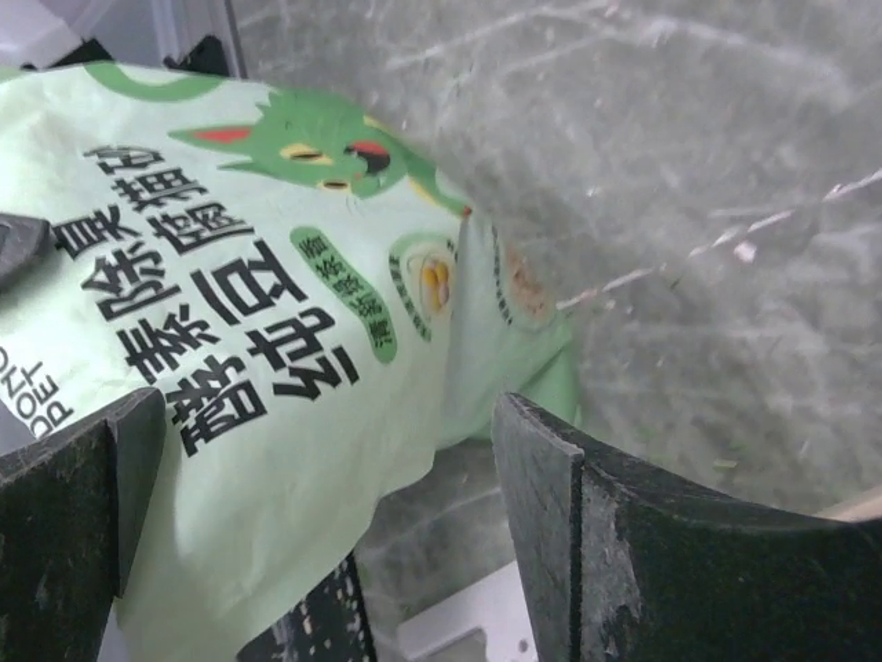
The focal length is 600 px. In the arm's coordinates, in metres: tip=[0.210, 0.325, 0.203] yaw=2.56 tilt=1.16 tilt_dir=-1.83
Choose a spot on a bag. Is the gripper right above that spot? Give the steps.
Bag: at (280, 279)
Spot straight below the gripper: (395, 408)
Offset right in the picture: about -0.026 m
Offset up in the picture: about 0.038 m
Picture right, in the arm's axes = (cos(yaw), sin(yaw)) = (cos(2.56), sin(2.56)) = (-0.836, 0.549)
Picture up, in the arm's axes = (-sin(yaw), cos(yaw)) = (-0.549, -0.836)
Move = offset right * picture right + offset up * picture up = -0.026 * (-0.836, 0.549) + 0.038 * (-0.549, -0.836) = (0.001, -0.046) m
New position = tip + move = (0.210, 0.325) + (0.001, -0.046) = (0.211, 0.279) m
Length of the move = sqrt(0.001^2 + (-0.046)^2) = 0.046 m
Lined up (within 0.02 m)? 0.046 >= 0.02, so no
